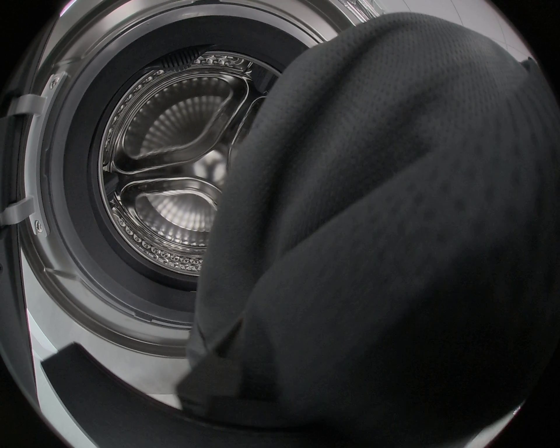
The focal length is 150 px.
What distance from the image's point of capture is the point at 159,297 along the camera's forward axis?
126 mm

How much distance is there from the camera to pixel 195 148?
306 mm

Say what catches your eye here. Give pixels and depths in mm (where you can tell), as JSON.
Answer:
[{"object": "drum", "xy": [170, 175], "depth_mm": 305}, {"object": "garment", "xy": [379, 234]}]

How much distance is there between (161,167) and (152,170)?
23 mm

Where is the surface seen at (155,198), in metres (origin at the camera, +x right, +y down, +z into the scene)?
(-0.313, -0.063, 0.313)

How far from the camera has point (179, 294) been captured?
0.153 metres

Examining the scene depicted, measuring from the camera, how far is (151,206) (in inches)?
12.25

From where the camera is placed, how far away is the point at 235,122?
336mm

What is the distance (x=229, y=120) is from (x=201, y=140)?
3.43 inches

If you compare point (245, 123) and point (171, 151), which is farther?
point (245, 123)

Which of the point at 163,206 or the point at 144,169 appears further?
the point at 163,206

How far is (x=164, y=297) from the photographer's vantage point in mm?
132

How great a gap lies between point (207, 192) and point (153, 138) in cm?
19.2

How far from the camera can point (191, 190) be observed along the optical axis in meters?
0.345

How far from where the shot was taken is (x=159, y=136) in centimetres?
26.5

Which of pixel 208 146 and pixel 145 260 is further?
pixel 208 146

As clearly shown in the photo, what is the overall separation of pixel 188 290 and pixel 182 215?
25.3cm

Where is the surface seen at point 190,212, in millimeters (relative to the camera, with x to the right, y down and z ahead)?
(-238, -28, 368)
